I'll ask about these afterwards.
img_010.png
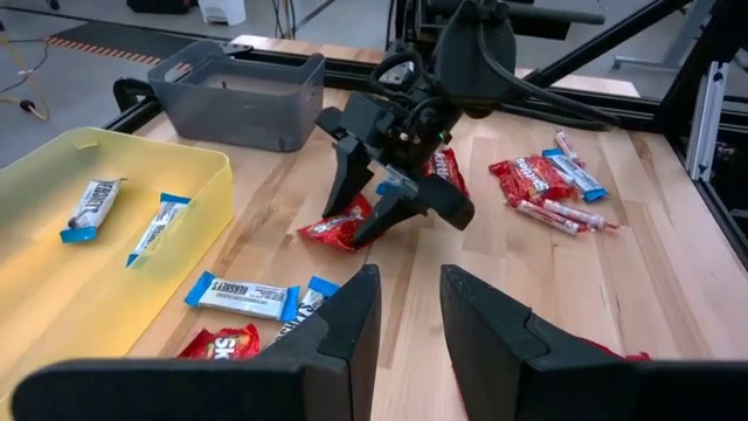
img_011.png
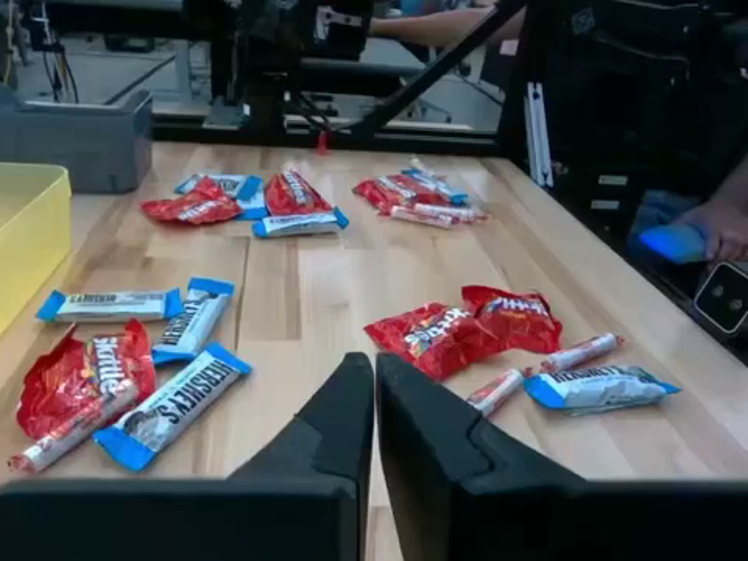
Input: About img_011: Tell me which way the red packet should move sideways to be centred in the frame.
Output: left
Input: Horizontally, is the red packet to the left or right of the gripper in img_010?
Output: left
